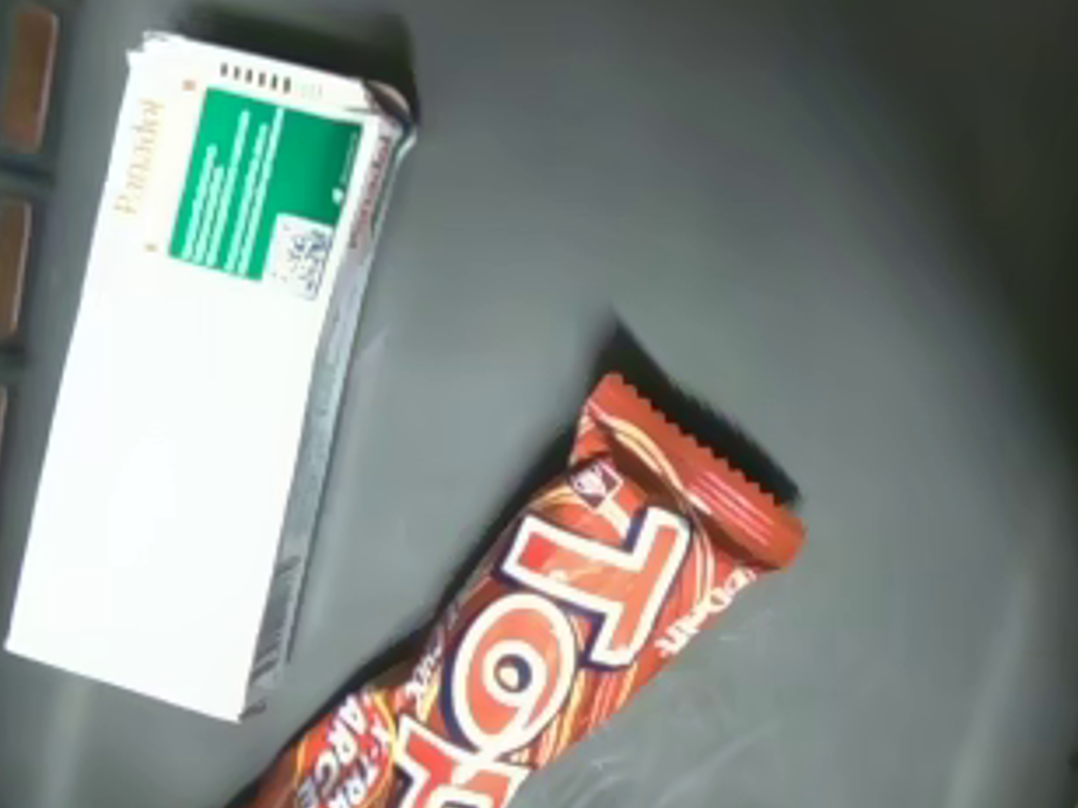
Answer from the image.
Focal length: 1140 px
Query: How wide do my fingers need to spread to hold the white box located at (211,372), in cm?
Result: About 5.2 centimeters, judging by the image.
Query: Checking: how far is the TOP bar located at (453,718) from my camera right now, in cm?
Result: It's roughly 23.1 centimeters from the lens.
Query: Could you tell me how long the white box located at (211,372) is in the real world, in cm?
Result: About 14.0 centimeters.
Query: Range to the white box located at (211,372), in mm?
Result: Estimated at 222 millimeters.
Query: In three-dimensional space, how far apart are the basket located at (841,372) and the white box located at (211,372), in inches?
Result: approx 5.1 inches
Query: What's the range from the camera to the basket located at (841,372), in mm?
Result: 241 millimeters.
